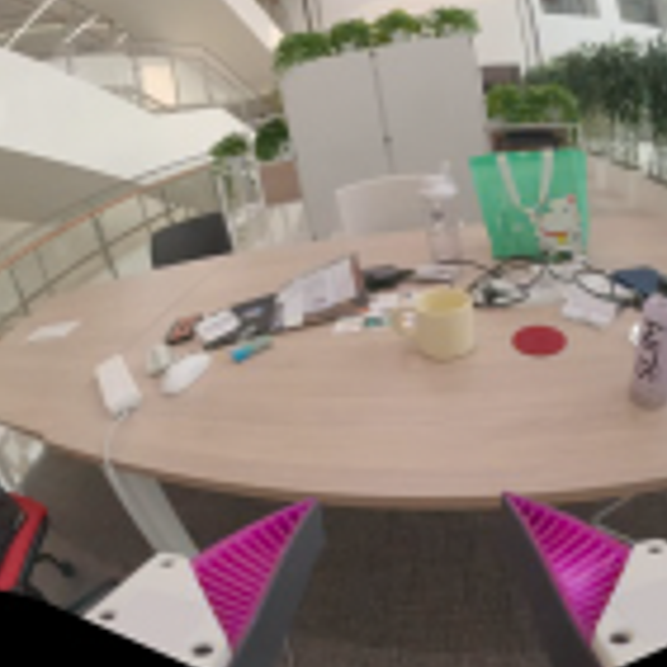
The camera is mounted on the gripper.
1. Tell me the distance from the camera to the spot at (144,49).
364.4cm
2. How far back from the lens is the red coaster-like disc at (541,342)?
60.3cm
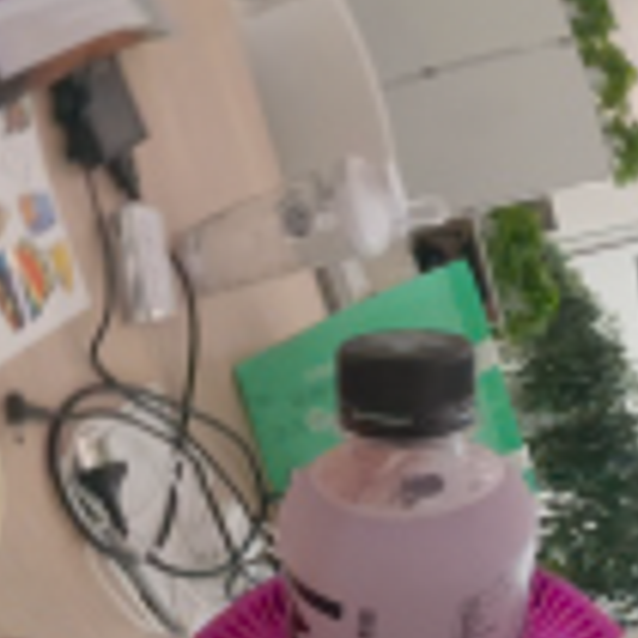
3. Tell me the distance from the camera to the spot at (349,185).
42.2cm
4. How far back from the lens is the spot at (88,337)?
36.5cm
